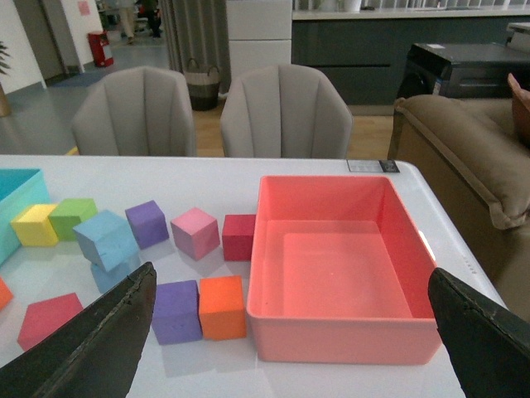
To grasp the blue block at column 105, row 238, what opening width is needed? Answer in a sentence.
In reality, the blue block at column 105, row 238 is 8.2 cm wide.
